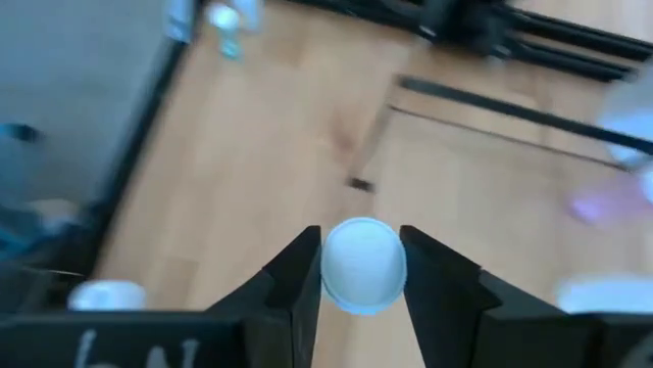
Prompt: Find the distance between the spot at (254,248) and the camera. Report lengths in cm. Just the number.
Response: 35.6

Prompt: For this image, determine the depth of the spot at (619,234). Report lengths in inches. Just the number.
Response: 9.8

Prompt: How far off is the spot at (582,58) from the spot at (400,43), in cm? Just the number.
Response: 26.4

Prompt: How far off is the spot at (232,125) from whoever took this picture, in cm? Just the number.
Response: 39.7

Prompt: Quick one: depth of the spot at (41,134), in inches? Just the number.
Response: 44.7

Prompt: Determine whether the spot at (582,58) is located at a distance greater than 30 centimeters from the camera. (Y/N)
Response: Y

